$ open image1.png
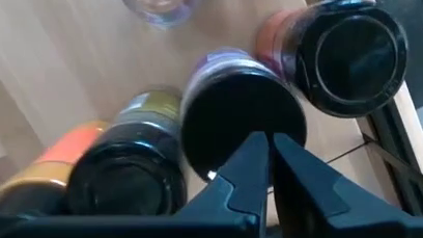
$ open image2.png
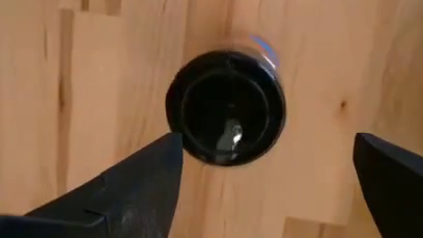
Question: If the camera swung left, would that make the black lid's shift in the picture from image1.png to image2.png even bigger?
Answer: no

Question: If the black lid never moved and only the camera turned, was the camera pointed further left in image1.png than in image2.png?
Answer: yes

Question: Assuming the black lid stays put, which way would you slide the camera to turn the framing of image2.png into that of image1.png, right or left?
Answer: left

